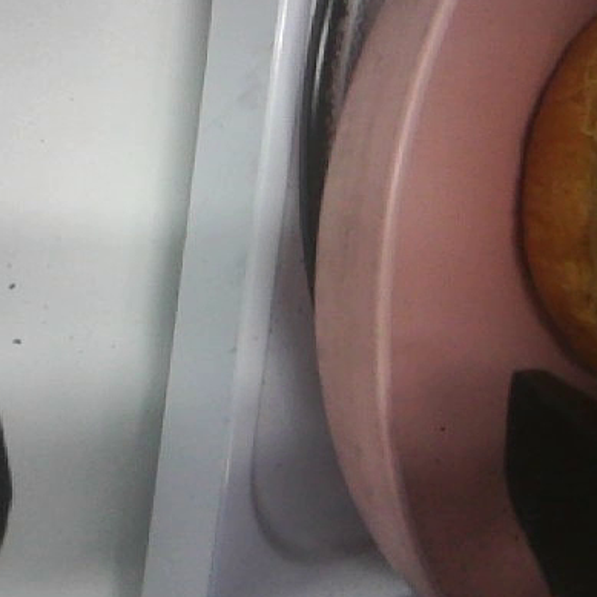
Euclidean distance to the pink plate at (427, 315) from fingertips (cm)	7.7
